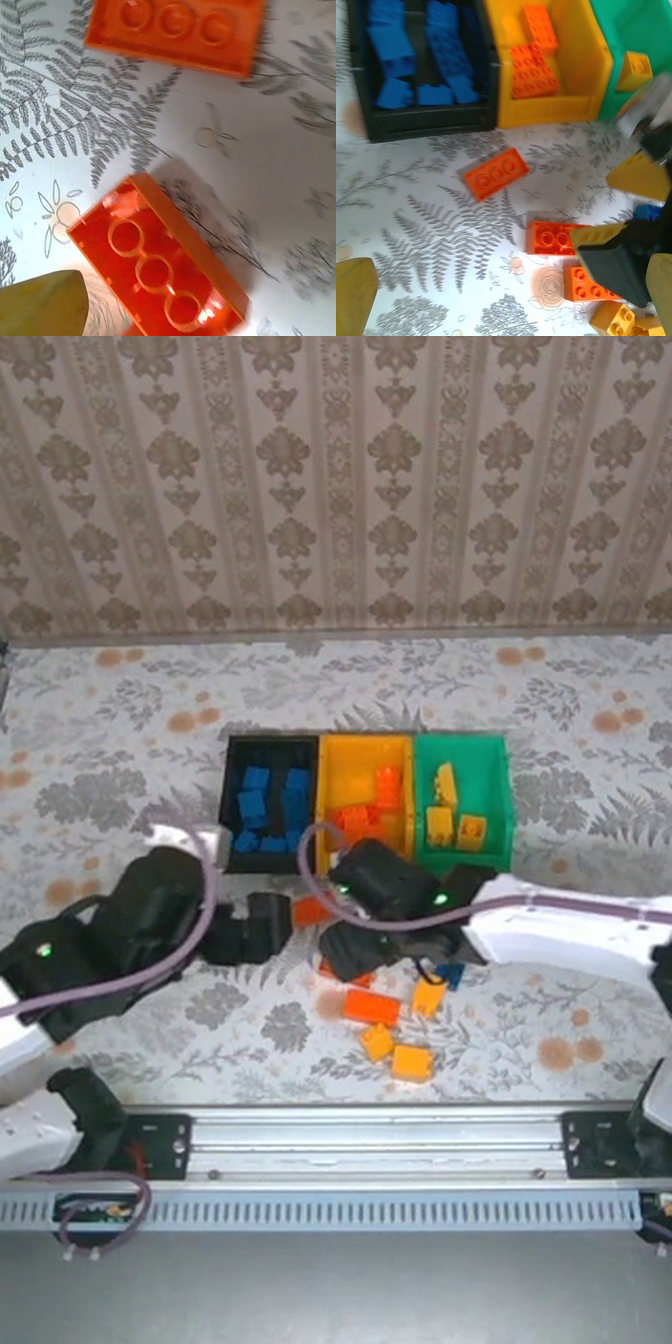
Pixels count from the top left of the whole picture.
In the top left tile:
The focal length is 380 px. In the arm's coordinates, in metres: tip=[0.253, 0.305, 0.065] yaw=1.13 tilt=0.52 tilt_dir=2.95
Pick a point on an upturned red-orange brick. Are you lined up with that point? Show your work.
Upturned red-orange brick: at (159, 273)
Where the gripper would land: (243, 243)
Error right in the image ≈ -0.029 m
Error up in the image ≈ -0.007 m
Image right, in the arm's axes = (cos(yaw), sin(yaw)) = (cos(1.13), sin(1.13)) = (0.427, 0.904)
Image up, in the arm's axes = (-sin(yaw), cos(yaw)) = (-0.904, 0.427)
Move = error right · image right + error up · image up = -0.029 · (0.427, 0.904) + (-0.007) · (-0.904, 0.427) = (-0.006, -0.029) m
Goal = tip + move = (0.253, 0.305) + (-0.006, -0.029) = (0.247, 0.276) m
Length of the move = √((-0.006)² + (-0.029)²) = 0.030 m
Lined up (within 0.02 m)? 0.030 ≥ 0.02, so no
